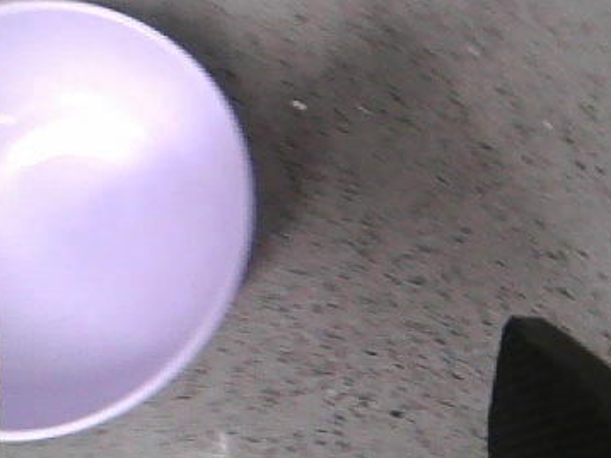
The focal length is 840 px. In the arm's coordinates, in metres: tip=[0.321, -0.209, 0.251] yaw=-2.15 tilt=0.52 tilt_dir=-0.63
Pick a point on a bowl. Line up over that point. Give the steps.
Bowl: pixel (38, 166)
Where the gripper would land: (224, 327)
Error right in the image ≈ -0.062 m
Error up in the image ≈ 0.051 m
Image right, in the arm's axes = (cos(yaw), sin(yaw)) = (cos(-2.15), sin(-2.15)) = (-0.547, -0.837)
Image up, in the arm's axes = (-sin(yaw), cos(yaw)) = (0.837, -0.547)
Move = error right × image right + error up × image up = -0.062 × (-0.547, -0.837) + 0.051 × (0.837, -0.547) = (0.077, 0.024) m
New position = tip + move = (0.321, -0.209) + (0.077, 0.024) = (0.398, -0.185) m
Length of the move = √(0.077² + 0.024²) = 0.081 m
Lined up before moving (within 0.02 m)? 0.081 ≥ 0.02, so no
